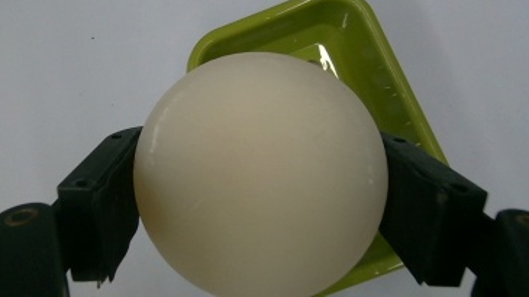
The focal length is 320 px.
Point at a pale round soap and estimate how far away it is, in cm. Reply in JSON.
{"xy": [261, 173], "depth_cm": 7.3}
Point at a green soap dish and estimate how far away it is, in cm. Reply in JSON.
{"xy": [321, 28], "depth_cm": 16.6}
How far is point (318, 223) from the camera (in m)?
0.073
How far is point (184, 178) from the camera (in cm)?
7.5
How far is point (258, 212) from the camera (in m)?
0.073
